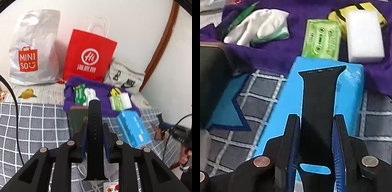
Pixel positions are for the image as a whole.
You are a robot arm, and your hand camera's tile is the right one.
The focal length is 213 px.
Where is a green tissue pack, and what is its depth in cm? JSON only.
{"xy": [322, 38], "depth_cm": 31.7}
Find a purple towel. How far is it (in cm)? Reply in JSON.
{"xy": [380, 67], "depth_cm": 28.6}
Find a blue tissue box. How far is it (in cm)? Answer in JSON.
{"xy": [345, 81], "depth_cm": 23.6}
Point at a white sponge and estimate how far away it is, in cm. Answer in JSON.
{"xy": [363, 36], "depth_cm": 31.1}
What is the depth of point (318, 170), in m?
0.11
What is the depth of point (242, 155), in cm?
23.5
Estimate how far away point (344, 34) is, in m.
0.35
